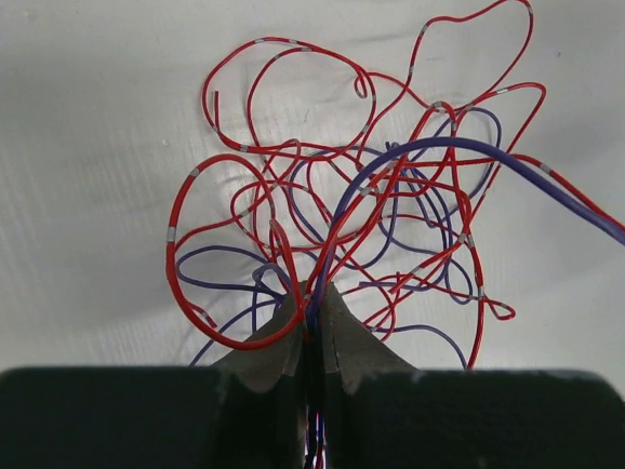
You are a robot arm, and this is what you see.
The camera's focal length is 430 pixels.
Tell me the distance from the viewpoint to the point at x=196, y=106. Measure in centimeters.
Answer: 17.5 cm
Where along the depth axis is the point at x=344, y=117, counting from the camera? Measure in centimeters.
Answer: 19.8 cm
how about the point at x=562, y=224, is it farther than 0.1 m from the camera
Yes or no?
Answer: Yes
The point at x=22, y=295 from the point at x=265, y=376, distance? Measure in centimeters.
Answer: 13.9 cm
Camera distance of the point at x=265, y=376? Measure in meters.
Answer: 0.071 m
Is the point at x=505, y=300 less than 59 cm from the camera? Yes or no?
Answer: Yes
